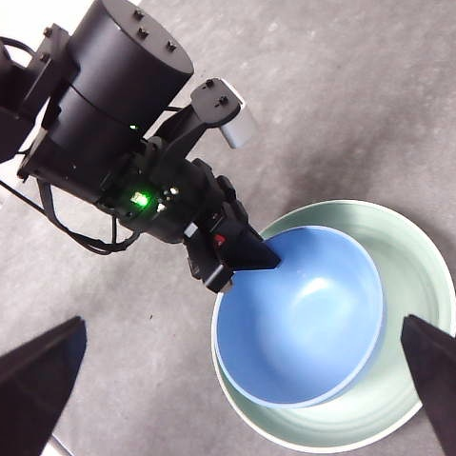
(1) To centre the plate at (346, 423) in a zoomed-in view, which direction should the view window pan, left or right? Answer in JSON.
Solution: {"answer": "right"}
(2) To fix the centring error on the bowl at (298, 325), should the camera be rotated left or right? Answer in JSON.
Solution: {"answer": "right"}
